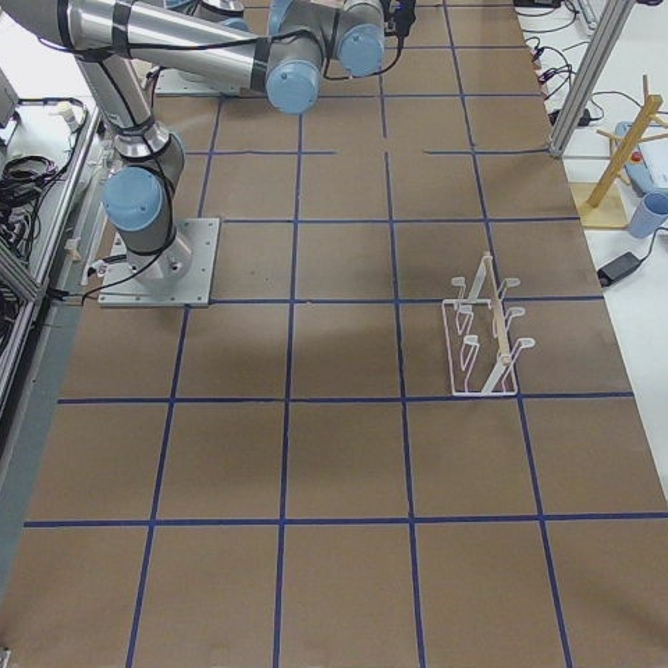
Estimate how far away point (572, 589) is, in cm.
88.5
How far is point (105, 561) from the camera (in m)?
0.913
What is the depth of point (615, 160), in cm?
127.1
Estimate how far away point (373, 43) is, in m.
0.825
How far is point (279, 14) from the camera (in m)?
0.817
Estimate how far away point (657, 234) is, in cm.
136.0
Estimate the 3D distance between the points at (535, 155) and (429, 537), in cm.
104.2
